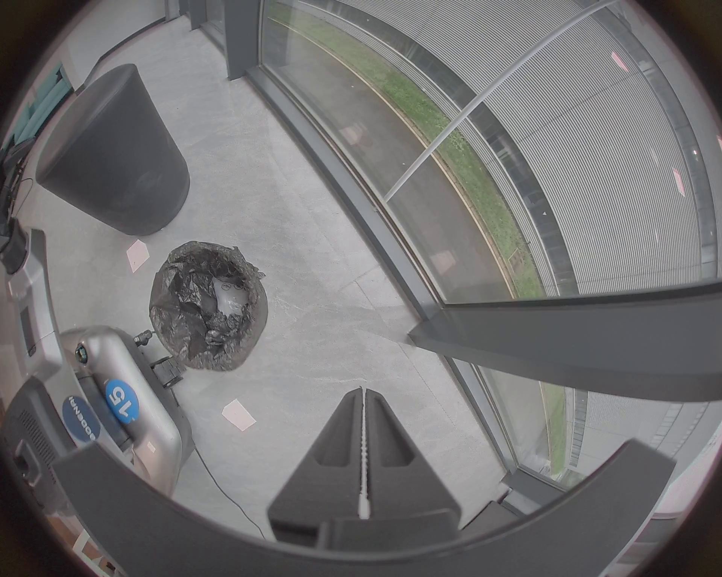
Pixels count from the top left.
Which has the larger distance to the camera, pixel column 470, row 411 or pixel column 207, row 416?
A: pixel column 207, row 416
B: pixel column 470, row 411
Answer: B: pixel column 470, row 411
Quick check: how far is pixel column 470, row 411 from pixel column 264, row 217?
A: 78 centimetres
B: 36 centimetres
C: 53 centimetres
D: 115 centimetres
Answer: D: 115 centimetres
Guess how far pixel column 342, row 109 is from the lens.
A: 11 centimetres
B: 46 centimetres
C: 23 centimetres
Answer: B: 46 centimetres
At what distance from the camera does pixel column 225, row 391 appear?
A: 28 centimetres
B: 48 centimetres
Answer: B: 48 centimetres
